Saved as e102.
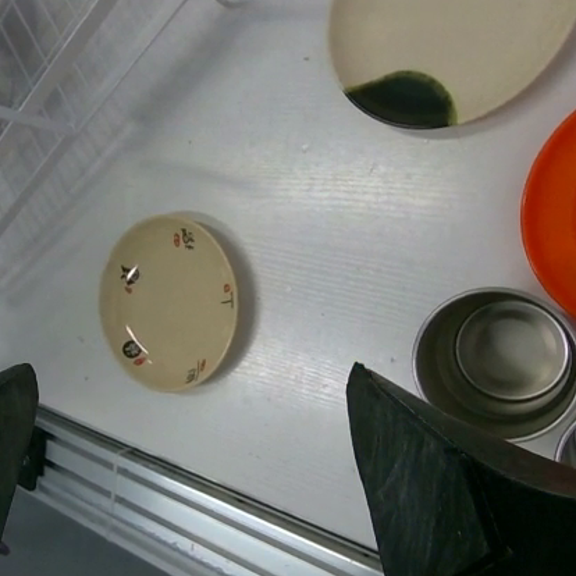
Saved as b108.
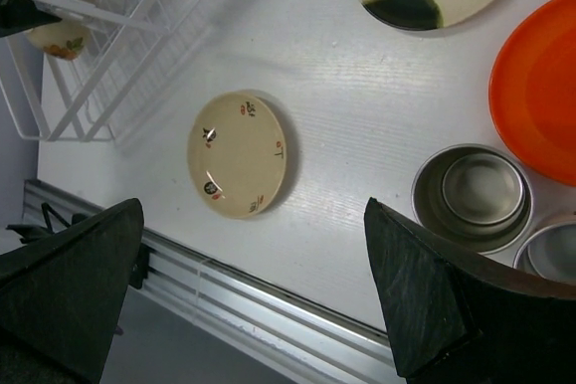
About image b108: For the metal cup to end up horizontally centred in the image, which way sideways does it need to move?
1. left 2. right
1
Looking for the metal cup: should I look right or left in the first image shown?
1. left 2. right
2
